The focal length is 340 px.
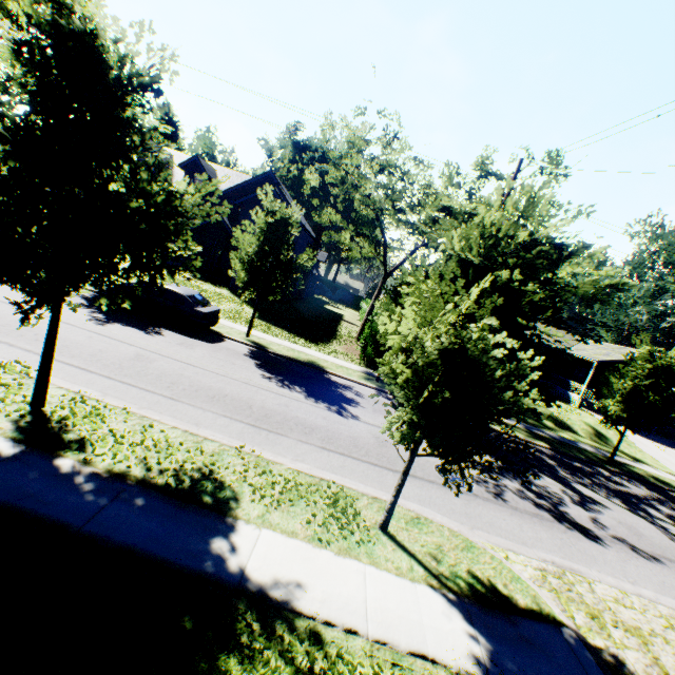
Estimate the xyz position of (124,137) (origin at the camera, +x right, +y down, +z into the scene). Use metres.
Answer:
(-3.21, -3.02, 5.10)

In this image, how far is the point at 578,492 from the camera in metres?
12.0

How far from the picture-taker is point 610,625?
5996mm

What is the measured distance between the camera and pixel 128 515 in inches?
192

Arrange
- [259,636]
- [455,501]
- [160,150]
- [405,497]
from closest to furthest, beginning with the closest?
[259,636] → [160,150] → [405,497] → [455,501]

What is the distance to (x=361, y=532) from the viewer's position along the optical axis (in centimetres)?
611

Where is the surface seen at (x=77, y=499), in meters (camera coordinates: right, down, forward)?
(-3.74, 2.33, 4.86)

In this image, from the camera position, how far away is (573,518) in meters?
9.75

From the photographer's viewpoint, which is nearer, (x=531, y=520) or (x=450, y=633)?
(x=450, y=633)

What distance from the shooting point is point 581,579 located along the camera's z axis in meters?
7.04

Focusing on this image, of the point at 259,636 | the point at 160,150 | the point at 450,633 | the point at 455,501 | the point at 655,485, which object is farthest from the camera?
the point at 655,485

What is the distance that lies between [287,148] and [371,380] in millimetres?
68419

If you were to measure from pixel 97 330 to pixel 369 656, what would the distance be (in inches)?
483

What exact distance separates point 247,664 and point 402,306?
13537 mm

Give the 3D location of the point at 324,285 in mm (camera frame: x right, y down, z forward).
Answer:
(-2534, -10035, 64875)

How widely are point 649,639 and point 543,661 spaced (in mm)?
2947

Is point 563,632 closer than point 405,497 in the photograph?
Yes

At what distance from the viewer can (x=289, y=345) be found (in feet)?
61.7

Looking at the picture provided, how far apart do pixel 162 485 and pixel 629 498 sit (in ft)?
54.2

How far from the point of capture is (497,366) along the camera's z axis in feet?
13.2

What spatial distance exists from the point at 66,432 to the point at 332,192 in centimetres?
1995

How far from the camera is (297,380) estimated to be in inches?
539

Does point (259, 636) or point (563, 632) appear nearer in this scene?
point (259, 636)
